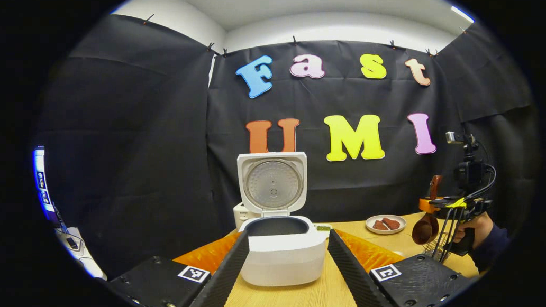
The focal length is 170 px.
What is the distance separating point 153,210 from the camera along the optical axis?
0.64 meters

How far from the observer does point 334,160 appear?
34.57 inches

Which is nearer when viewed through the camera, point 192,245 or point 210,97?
point 192,245

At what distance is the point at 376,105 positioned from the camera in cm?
82.6

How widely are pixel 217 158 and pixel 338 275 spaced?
3.015 ft

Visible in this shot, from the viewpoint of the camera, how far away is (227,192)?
0.99m

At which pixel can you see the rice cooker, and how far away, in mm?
(284,249), 285 mm

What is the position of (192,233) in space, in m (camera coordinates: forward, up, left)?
(0.783, -0.500, 0.472)

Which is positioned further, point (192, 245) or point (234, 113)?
point (234, 113)

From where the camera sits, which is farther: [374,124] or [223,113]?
[223,113]

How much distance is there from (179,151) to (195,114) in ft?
0.89

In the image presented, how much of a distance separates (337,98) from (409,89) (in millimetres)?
512

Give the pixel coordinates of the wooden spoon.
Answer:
[425,225]

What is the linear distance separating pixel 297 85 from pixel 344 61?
385 mm

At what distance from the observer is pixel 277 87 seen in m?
0.99

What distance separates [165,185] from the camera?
722mm

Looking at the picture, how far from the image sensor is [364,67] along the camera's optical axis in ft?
2.79

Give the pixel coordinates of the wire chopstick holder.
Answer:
[436, 249]

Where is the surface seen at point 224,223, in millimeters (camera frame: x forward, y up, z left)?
(972, -500, 324)

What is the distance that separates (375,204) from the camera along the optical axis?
2.580 ft
